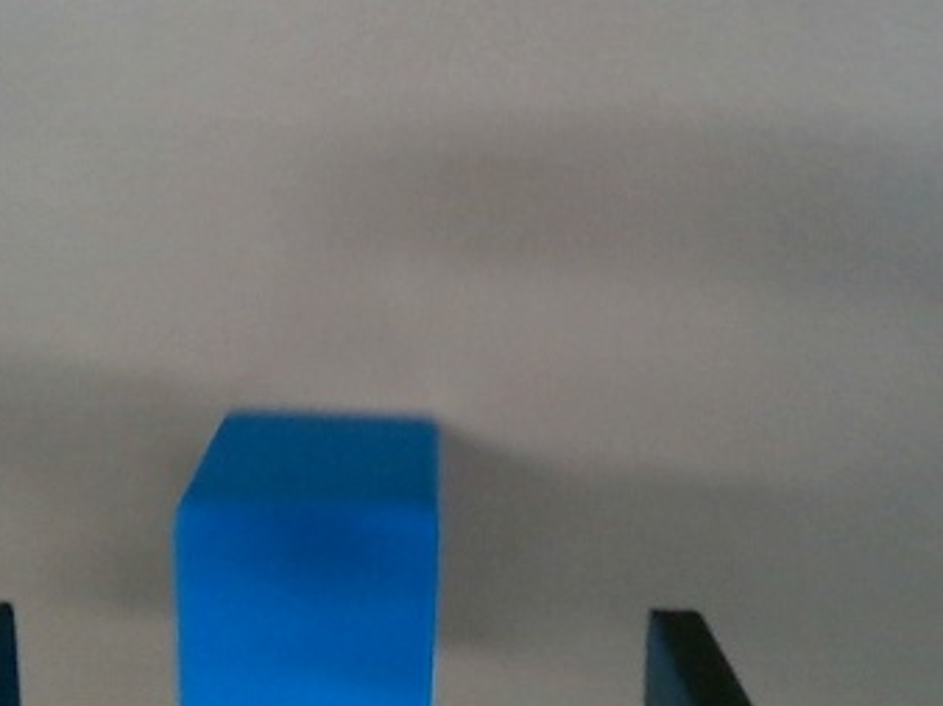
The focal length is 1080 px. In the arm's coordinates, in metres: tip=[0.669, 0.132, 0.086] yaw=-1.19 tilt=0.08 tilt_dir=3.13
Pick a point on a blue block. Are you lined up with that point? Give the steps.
Blue block: pixel (311, 573)
Spot straight below the gripper: (361, 517)
Gap right in the picture ≈ -0.010 m
Gap up in the picture ≈ -0.011 m
Picture right, in the arm's axes = (cos(yaw), sin(yaw)) = (cos(-1.19), sin(-1.19)) = (0.372, -0.928)
Picture up, in the arm's axes = (-sin(yaw), cos(yaw)) = (0.928, 0.372)
Move = gap right × picture right + gap up × picture up = -0.010 × (0.372, -0.928) + (-0.011) × (0.928, 0.372) = (-0.014, 0.005) m
New position = tip + move = (0.669, 0.132) + (-0.014, 0.005) = (0.655, 0.137) m
Length of the move = √((-0.014)² + 0.005²) = 0.015 m
Lined up (within 0.02 m)? 0.015 < 0.02, so yes
